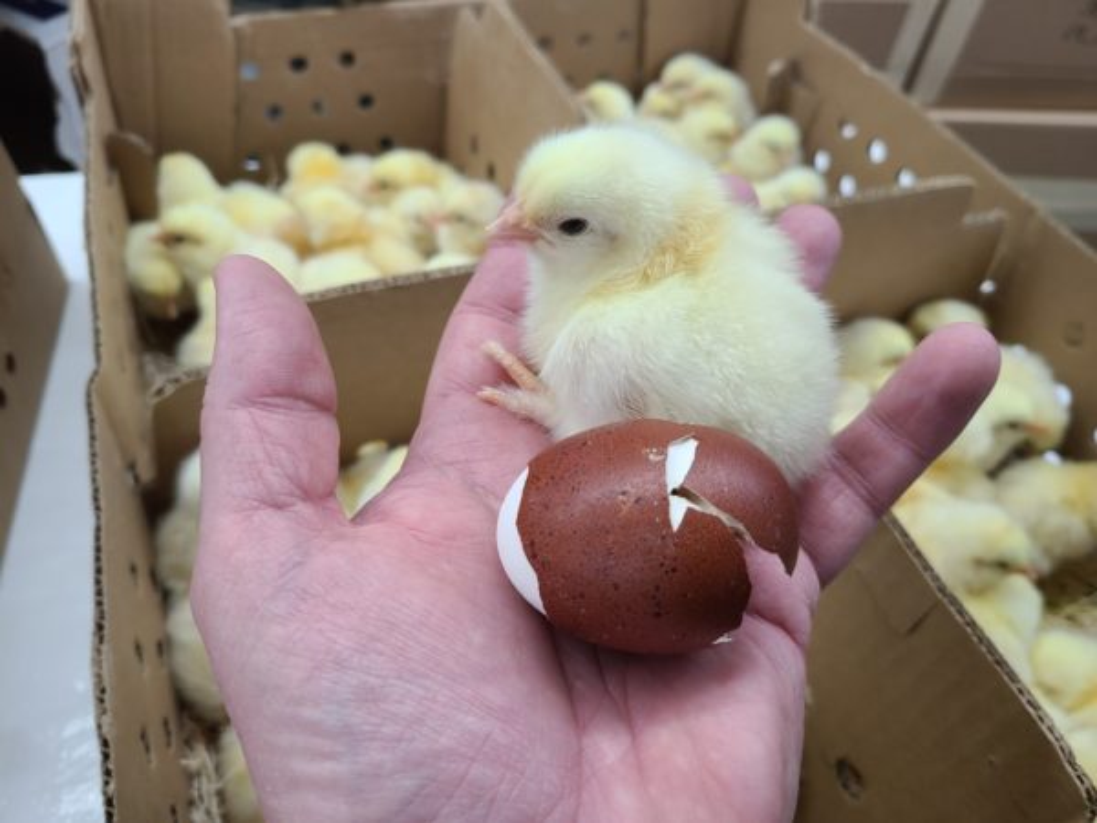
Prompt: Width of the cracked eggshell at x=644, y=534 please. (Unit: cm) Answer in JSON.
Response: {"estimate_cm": 4.5}

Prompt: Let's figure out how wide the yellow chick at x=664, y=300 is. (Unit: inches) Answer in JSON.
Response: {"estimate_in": 2.1}

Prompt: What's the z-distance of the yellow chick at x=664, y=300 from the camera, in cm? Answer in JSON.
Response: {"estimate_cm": 23.5}

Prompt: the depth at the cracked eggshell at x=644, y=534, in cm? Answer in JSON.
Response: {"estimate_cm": 19.7}

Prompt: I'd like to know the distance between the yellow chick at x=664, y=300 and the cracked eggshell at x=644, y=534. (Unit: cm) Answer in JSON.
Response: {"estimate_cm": 5.4}

